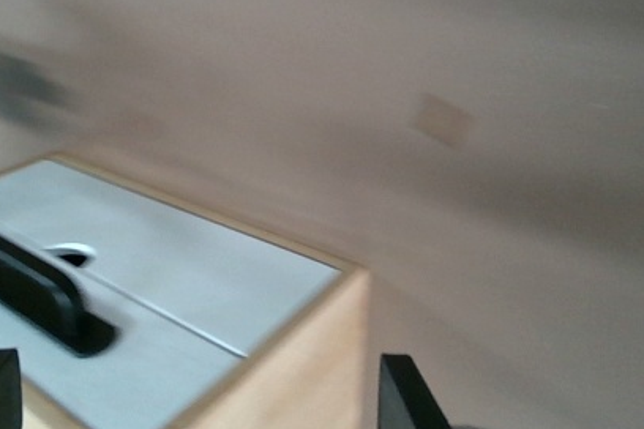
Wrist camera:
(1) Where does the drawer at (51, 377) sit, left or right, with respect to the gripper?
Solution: left
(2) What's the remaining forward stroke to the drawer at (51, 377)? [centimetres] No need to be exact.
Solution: approx. 14 centimetres
